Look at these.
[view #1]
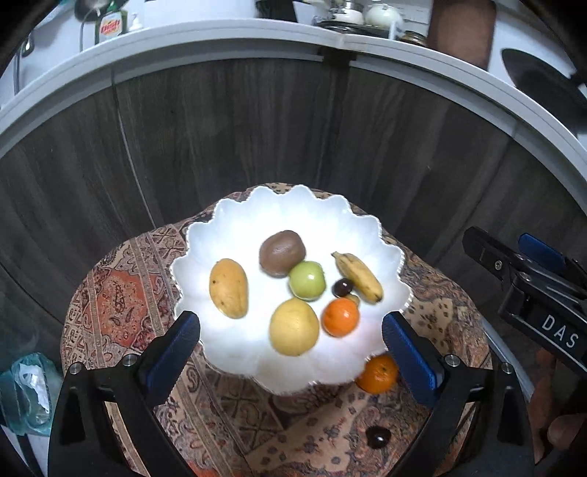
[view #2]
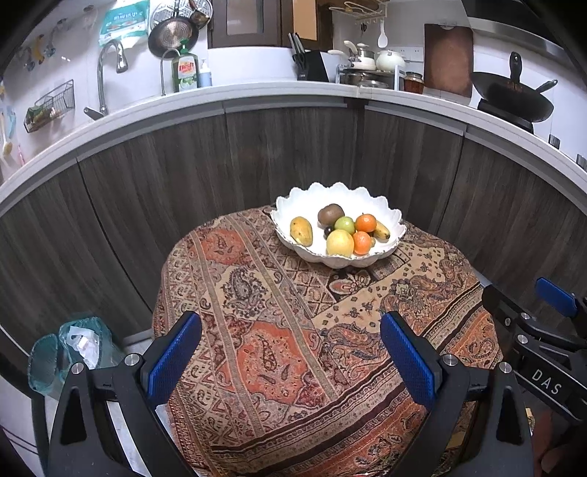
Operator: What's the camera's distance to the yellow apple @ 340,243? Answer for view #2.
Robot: 40.7cm
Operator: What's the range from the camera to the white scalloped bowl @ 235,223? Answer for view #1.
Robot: 32.0cm
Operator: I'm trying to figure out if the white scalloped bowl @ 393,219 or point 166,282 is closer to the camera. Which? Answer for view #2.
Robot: point 166,282
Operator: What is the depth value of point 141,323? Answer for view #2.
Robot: 68.5cm
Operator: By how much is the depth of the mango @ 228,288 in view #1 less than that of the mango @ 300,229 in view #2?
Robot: 20.7cm
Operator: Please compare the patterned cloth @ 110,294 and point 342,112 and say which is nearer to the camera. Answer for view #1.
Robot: the patterned cloth @ 110,294
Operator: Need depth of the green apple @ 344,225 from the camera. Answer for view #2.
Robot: 45.9cm
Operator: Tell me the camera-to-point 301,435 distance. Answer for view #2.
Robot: 19.7cm
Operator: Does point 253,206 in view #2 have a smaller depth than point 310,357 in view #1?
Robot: no
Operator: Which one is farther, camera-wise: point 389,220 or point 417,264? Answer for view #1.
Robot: point 389,220
